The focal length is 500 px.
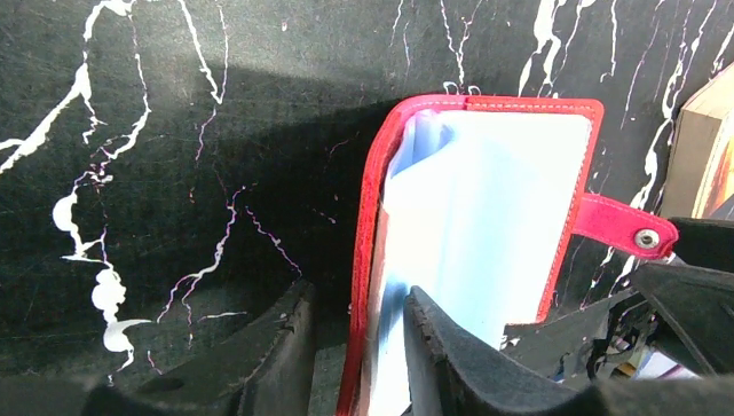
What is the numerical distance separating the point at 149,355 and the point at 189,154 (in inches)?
2.59

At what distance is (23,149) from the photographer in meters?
0.110

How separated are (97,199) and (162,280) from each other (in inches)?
1.22

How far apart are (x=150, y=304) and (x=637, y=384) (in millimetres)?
139

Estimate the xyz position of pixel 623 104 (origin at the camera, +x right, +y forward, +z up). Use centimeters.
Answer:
(13.3, 25.9, 5.3)

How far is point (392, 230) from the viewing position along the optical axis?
0.127 metres

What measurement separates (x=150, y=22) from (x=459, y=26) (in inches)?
3.97

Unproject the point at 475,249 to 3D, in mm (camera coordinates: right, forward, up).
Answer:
(40, 180, -15)

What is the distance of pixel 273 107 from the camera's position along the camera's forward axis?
0.469 ft

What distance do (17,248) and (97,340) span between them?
0.119 ft

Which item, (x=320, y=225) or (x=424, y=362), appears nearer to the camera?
(x=424, y=362)

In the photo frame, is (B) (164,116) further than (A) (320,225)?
No

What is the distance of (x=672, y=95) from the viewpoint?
0.288m

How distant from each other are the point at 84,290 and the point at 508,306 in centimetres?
15.4

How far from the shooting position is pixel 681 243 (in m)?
0.255

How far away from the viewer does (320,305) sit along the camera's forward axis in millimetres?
186

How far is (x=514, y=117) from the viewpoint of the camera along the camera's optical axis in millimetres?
171

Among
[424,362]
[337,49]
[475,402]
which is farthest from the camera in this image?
[337,49]

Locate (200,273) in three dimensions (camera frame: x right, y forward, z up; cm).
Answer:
(-5.1, 15.0, -2.0)

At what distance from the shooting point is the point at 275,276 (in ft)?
0.551

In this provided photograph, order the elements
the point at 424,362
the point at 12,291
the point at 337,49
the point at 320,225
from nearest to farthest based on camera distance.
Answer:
the point at 424,362
the point at 12,291
the point at 337,49
the point at 320,225

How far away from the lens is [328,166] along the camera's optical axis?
0.163 metres

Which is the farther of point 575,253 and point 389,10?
point 575,253
